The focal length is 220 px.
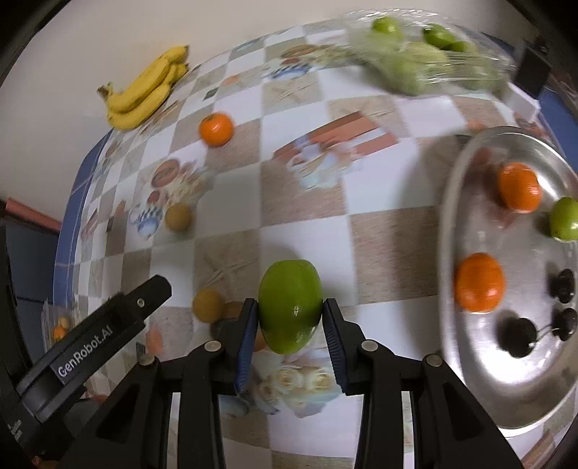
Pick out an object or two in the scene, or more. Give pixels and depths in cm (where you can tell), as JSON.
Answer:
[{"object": "checkered tabletop", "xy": [307, 231], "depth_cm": 15.5}, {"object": "small green fruit", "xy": [564, 219]}, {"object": "silver tray", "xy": [448, 224], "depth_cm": 9.6}, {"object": "small yellow-brown fruit", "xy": [208, 305], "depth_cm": 14.7}]

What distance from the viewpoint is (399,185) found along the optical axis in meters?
0.139

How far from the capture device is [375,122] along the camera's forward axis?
0.511 feet

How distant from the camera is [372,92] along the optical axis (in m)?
0.163

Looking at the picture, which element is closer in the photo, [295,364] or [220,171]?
[295,364]

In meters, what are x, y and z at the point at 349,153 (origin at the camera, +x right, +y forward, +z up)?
(0.048, 0.157, 0.073)

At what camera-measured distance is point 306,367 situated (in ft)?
0.436

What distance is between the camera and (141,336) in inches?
7.34

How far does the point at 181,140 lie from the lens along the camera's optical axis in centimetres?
23.2

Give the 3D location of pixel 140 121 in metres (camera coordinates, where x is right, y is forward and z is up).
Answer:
(-0.278, 0.299, 0.239)

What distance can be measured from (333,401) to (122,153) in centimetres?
47.8

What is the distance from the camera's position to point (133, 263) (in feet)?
0.702

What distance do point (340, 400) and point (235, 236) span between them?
0.146 metres

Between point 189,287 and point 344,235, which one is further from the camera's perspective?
point 189,287

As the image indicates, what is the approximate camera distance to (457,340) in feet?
0.272

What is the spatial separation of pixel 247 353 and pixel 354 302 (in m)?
0.079

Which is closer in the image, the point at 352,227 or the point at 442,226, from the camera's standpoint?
the point at 442,226

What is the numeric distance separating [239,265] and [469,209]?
0.174 m
